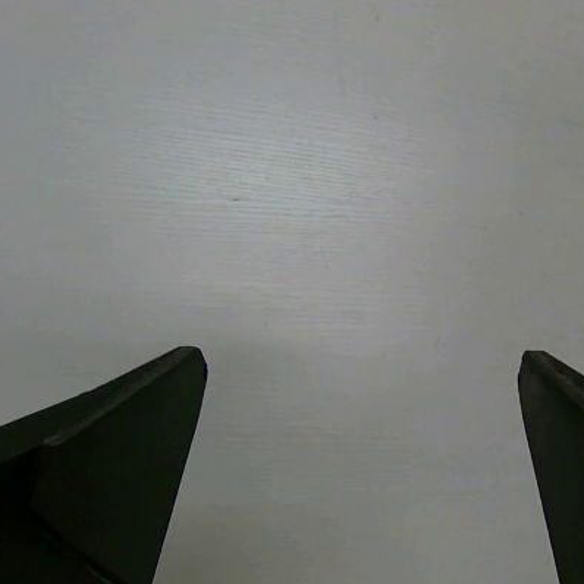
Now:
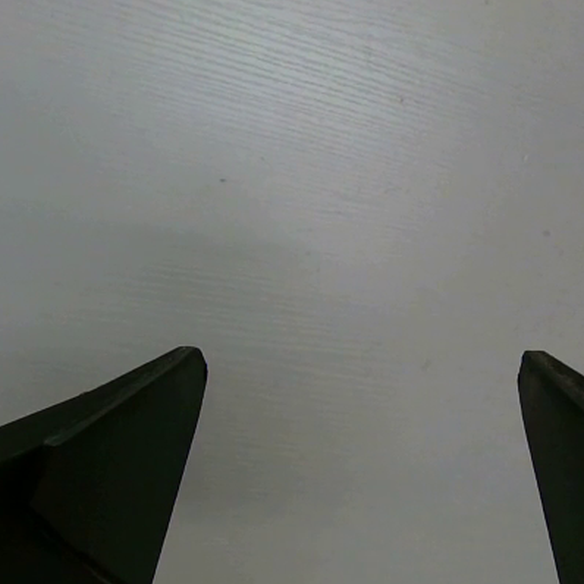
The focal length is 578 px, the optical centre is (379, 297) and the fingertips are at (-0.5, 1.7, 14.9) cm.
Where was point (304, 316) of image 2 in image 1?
[314, 309]
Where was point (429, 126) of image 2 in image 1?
[402, 136]
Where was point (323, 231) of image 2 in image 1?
[324, 232]
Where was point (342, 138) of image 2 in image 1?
[331, 154]
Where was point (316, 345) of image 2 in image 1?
[326, 335]
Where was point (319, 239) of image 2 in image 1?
[321, 240]
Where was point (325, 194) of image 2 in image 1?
[322, 201]
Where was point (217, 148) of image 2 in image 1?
[228, 174]
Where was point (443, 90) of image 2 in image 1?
[410, 105]
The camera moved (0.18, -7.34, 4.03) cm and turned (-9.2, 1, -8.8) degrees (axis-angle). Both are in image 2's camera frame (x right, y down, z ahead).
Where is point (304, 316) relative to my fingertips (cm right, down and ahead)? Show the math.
In image 1: (314, 309)
Lens distortion: small
Corrected for the turn = (314, 309) rotated by (9.2, -1, 8.8) degrees = (309, 205)
Disparity in y = 205 - 316 = -111 px
Pixels from centre = 205 - 297 = -92 px
Depth = (focal length × move down - pixels from centre × move ahead) / disparity = (578 × (-7.34) - (-92) × 4.03) / (-111) = (-4242.52 - (-370.76)) / (-111) = -3871.76 / (-111) = 34.9 cm
Right of the camera = (x - centre x) × depth / focal length = (304 - 379) × 34.9 / 578 = -4.5 cm
Down from the camera = (y - centre y) × depth / focal length = (316 - 297) × 34.9 / 578 = 1.1 cm
Offset = (right, down, depth) - fingertips = (-4.5, 1.1, 34.9) - (-0.5, 1.7, 14.9) = (-4.0, -0.6, 20.0) cm
Between the fingers? no
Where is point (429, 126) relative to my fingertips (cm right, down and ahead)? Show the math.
In image 1: (402, 136)
Lens distortion: small
Corrected for the turn = (402, 136) rotated by (9.2, -1, 8.8) degrees = (426, 36)
Disparity in y = 36 - 126 = -90 px
Pixels from centre = 36 - 297 = -261 px
Depth = (focal length × move down - pixels from centre × move ahead) / disparity = (578 × (-7.34) - (-261) × 4.03) / (-90) = (-4242.52 - (-1051.83)) / (-90) = -3190.69 / (-90) = 35.5 cm
Right of the camera = (x - centre x) × depth / focal length = (429 - 379) × 35.5 / 578 = 3.1 cm
Down from the camera = (y - centre y) × depth / focal length = (126 - 297) × 35.5 / 578 = -10.5 cm
Offset = (right, down, depth) - fingertips = (3.1, -10.5, 35.5) - (-0.5, 1.7, 14.9) = (3.6, -12.2, 20.6) cm
Between the fingers? no
